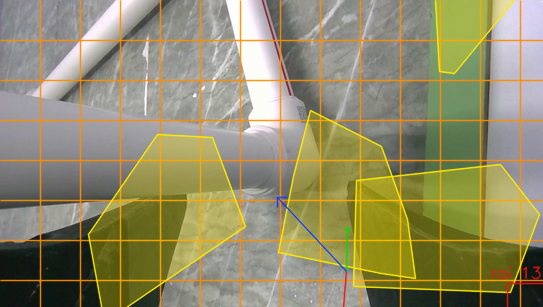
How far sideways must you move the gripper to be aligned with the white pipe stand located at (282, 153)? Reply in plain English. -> 0.3 in to the right to line up with the white pipe stand located at (282, 153).
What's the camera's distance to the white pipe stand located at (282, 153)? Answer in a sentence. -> It's roughly 5.3 in from the lens.
